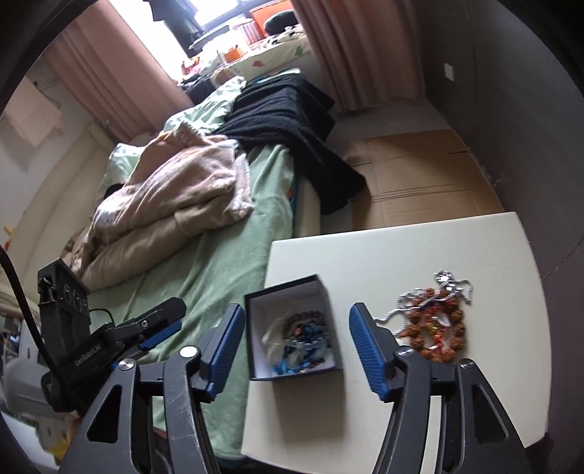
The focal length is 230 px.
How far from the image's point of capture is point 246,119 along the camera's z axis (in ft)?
2.049

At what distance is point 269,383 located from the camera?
0.271m

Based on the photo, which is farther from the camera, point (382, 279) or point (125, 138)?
point (125, 138)

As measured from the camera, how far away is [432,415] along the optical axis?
0.172 meters

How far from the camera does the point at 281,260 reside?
1.219 ft

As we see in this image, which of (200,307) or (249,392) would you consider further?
(200,307)

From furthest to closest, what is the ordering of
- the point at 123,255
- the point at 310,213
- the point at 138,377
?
the point at 310,213
the point at 123,255
the point at 138,377

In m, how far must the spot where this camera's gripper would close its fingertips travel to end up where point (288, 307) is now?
0.190

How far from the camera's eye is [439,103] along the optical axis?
972 mm

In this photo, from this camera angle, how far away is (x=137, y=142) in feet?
4.631

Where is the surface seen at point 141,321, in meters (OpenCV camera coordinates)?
(-0.108, 0.050, 0.125)

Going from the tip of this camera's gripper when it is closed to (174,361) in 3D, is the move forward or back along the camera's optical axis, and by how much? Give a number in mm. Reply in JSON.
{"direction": "back", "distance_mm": 59}

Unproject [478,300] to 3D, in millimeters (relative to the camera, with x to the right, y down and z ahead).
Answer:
(238, 64, 216)

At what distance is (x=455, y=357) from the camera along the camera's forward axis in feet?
0.649

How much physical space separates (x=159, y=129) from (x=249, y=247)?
186.7 centimetres

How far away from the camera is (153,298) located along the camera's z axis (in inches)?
17.96

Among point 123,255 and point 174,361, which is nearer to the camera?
point 174,361

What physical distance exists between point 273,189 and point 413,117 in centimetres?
121.6

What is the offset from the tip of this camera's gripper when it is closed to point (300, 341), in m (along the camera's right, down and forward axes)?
(0.005, 0.080, 0.144)

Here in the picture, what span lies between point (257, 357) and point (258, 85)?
3.921 ft

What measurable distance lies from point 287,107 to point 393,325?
2.559 feet

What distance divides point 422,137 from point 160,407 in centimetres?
151.5

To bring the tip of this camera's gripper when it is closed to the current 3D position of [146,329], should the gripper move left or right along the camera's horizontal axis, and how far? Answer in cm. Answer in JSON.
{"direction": "left", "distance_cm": 10.5}

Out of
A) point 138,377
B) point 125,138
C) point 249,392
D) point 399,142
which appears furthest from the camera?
point 125,138

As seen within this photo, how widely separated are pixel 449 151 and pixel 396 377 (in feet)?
4.034

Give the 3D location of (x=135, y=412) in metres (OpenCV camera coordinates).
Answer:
(-0.055, 0.056, 0.047)

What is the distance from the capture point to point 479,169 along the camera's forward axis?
0.752m
